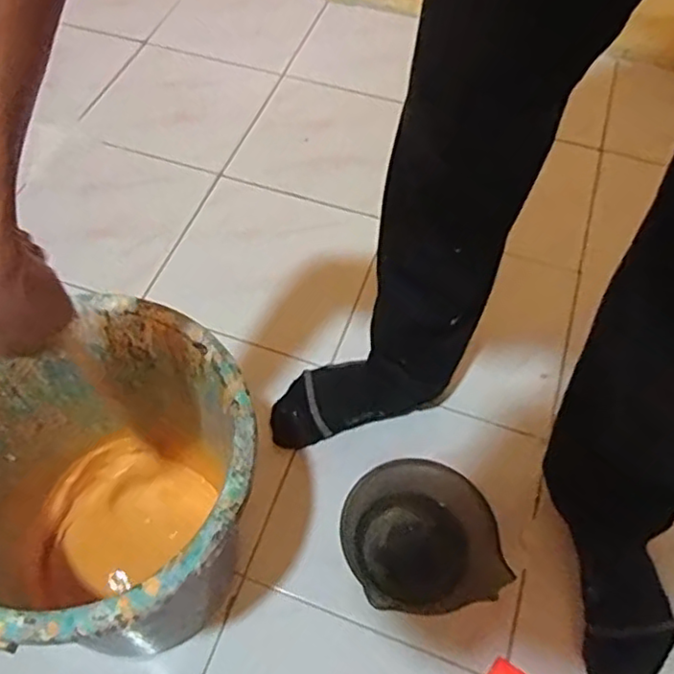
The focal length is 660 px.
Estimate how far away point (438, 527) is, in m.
0.710
